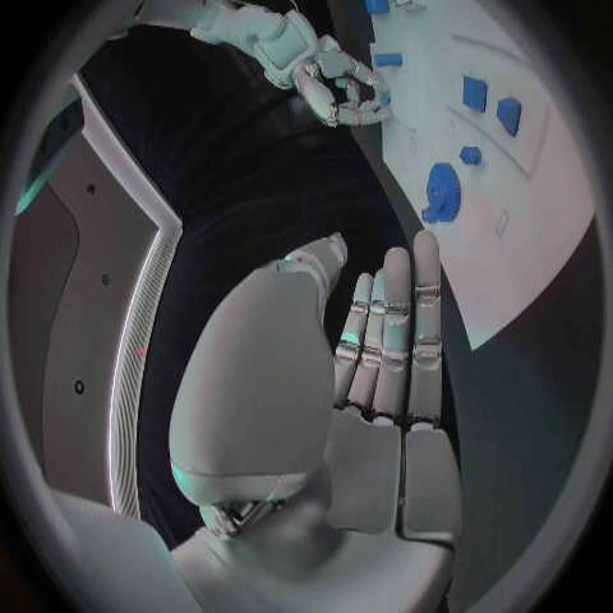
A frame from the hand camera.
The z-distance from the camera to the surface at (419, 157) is 20.8 centimetres.
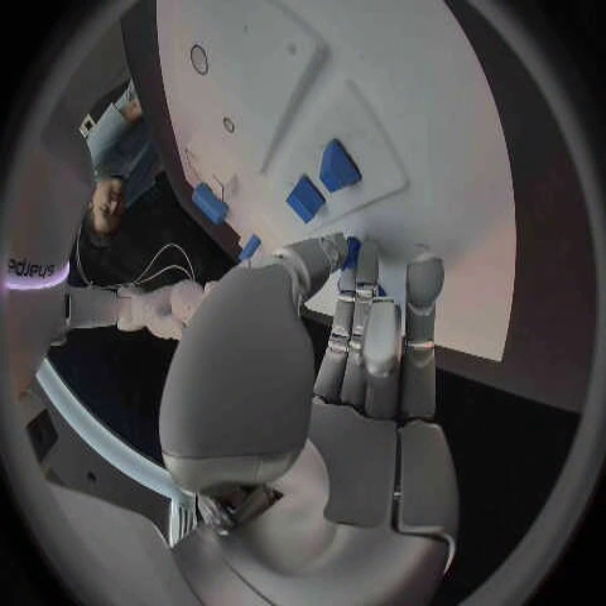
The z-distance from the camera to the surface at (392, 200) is 8.9 centimetres.
